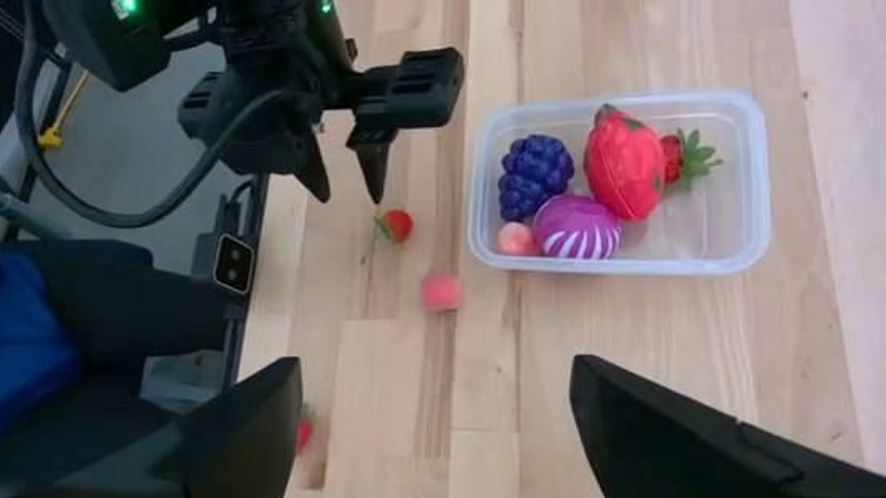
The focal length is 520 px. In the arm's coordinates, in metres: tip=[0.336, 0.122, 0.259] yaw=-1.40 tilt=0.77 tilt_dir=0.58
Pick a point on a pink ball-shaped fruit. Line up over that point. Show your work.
Pink ball-shaped fruit: pixel (576, 228)
Going straight down, the gripper lands at: (544, 440)
Gap right in the image ≈ 0.036 m
Gap up in the image ≈ 0.127 m
Image right, in the arm's axes = (cos(yaw), sin(yaw)) = (cos(-1.40), sin(-1.40)) = (0.170, -0.985)
Image up, in the arm's axes = (-sin(yaw), cos(yaw)) = (0.985, 0.170)
Move = gap right * image right + gap up * image up = 0.036 * (0.170, -0.985) + 0.127 * (0.985, 0.170) = (0.131, -0.014) m
New position = tip + move = (0.336, 0.122) + (0.131, -0.014) = (0.467, 0.108) m
Distance to move = sqrt(0.131^2 + (-0.014)^2) = 0.132 m
Lined up already (within 0.02 m)? 0.132 >= 0.02, so no
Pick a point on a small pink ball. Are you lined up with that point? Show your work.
Small pink ball: pixel (441, 285)
Going straight down, the gripper lands at: (544, 440)
Gap right in the image ≈ -0.061 m
Gap up in the image ≈ 0.108 m
Image right, in the arm's axes = (cos(yaw), sin(yaw)) = (cos(-1.40), sin(-1.40)) = (0.170, -0.985)
Image up, in the arm's axes = (-sin(yaw), cos(yaw)) = (0.985, 0.170)
Move = gap right * image right + gap up * image up = -0.061 * (0.170, -0.985) + 0.108 * (0.985, 0.170) = (0.096, 0.078) m
New position = tip + move = (0.336, 0.122) + (0.096, 0.078) = (0.432, 0.200) m
Distance to move = sqrt(0.096^2 + 0.078^2) = 0.124 m
Lined up (within 0.02 m)? 0.124 >= 0.02, so no
